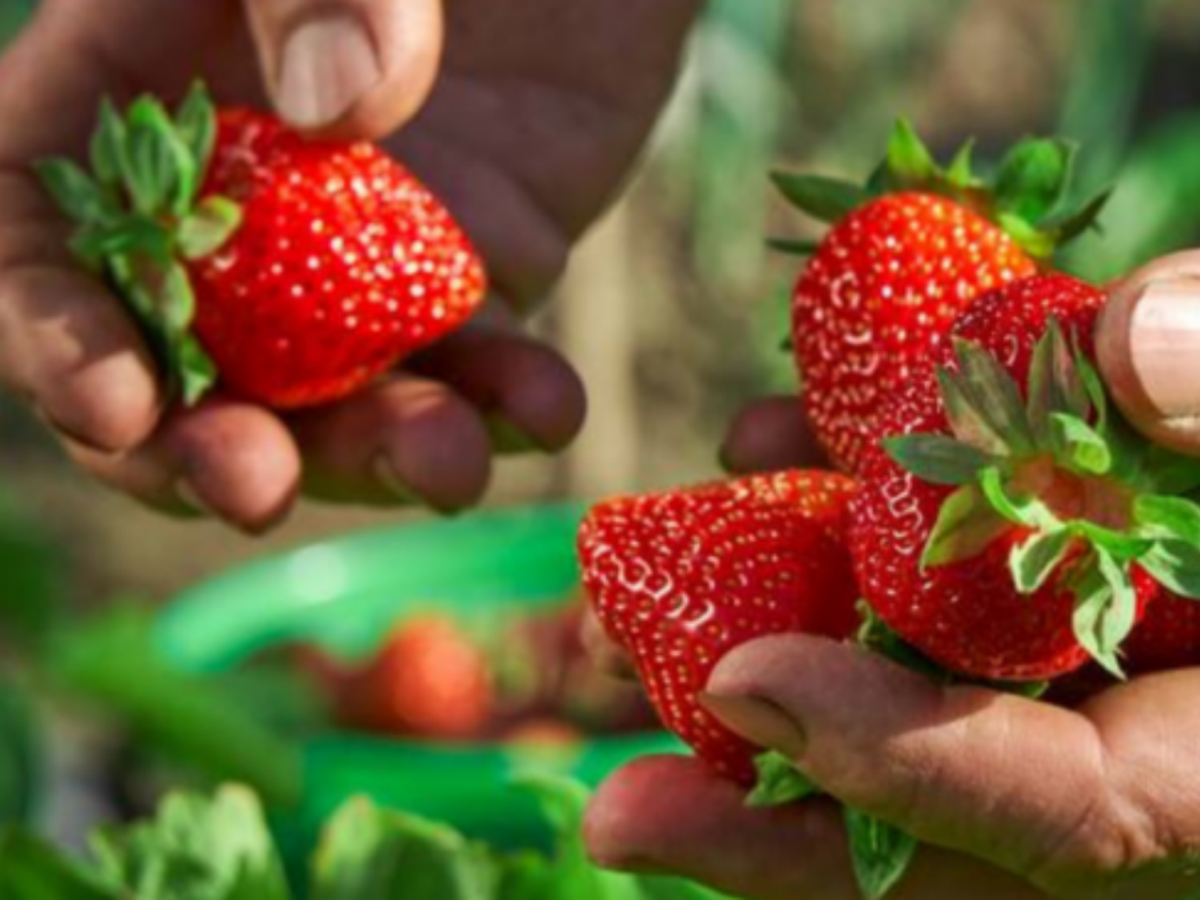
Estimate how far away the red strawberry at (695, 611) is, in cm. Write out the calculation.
Opposite edges: (742, 476), (742, 785)
True size ≈ 3.5 cm
Apparent size = 785 − 476 = 309 px
Focal length ≈ 5090 px
Distance = focal length × true size / apparent size = 5090 × 3.5 / 309 = 57.7 cm
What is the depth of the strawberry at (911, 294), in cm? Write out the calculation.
Opposite edges: (805, 414), (1072, 147)
True size ≈ 4.4 cm
Apparent size = √((1072 − 805)² + (414 − 147)²) = 378 px
Distance = focal length × true size / apparent size = 5090 × 4.4 / 378 = 59.2 cm
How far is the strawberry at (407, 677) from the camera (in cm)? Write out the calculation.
Opposite edges: (339, 698), (496, 698)
True size ≈ 2.9 cm
Apparent size = 496 − 339 = 157 px
Distance = focal length × true size / apparent size = 5090 × 2.9 / 157 = 94.0 cm
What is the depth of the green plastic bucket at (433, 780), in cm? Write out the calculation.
Opposite edges: (177, 669), (576, 503)
True size ≈ 8.5 cm
Apparent size = √((576 − 177)² + (669 − 503)²) = 432 px
Distance = focal length × true size / apparent size = 5090 × 8.5 / 432 = 100.2 cm
